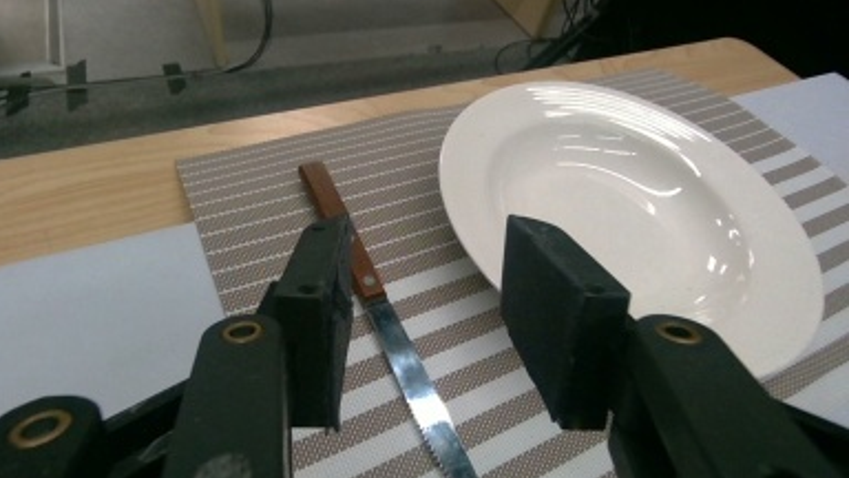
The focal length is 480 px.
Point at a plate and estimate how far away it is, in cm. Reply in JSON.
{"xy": [567, 153], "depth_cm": 31.6}
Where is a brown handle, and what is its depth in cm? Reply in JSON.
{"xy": [317, 178], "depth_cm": 27.9}
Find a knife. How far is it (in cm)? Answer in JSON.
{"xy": [427, 408], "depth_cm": 21.6}
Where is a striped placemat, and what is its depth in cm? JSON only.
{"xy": [365, 470], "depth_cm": 19.9}
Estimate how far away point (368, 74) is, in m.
1.55
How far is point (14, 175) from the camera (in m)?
0.29
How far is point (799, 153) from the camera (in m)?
0.38
